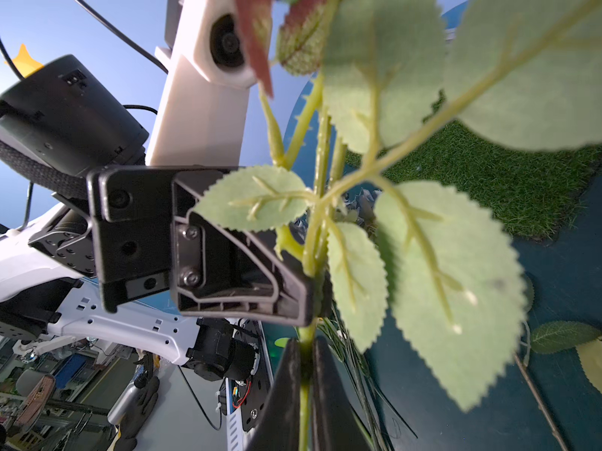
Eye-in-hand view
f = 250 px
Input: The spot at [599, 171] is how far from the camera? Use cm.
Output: Approx. 29.8 cm.
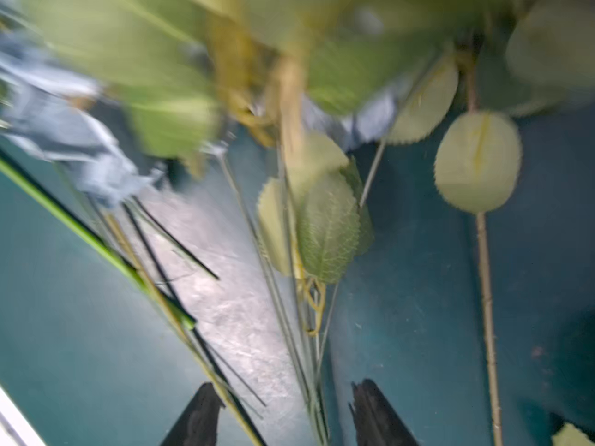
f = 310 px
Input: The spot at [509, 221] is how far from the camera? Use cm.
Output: Approx. 18.1 cm.
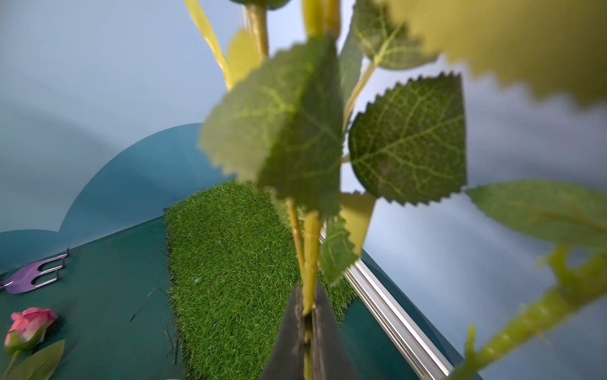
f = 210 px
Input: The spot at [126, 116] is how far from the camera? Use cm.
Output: Approx. 48.3 cm.
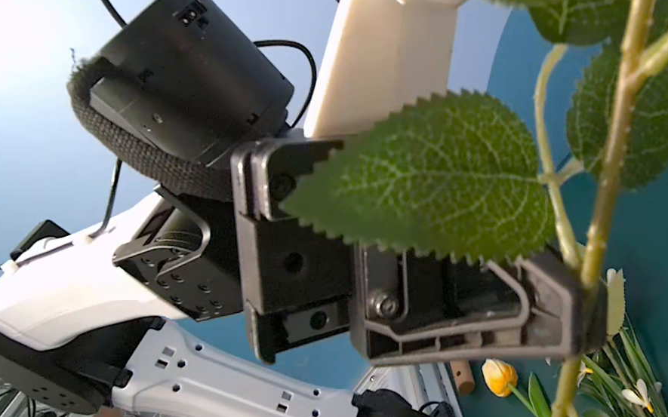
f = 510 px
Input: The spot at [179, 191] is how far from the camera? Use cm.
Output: Approx. 24.8 cm.
